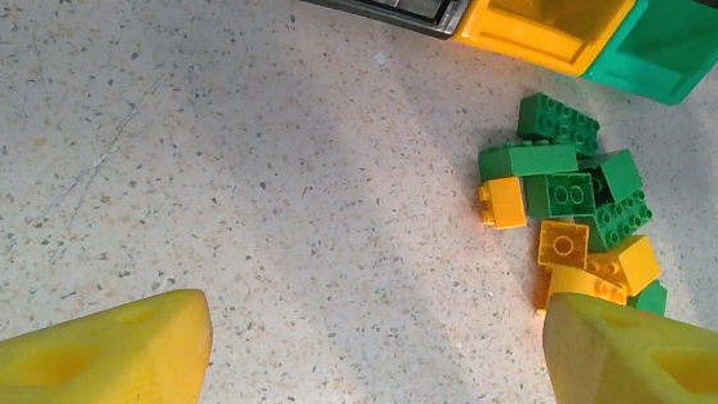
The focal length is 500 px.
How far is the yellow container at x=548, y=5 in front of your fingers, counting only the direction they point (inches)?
around 13.7 inches
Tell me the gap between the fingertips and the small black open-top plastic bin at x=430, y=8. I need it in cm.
around 25.1 centimetres
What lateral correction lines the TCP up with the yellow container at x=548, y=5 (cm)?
13.9 centimetres right
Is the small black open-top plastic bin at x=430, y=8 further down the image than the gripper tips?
no
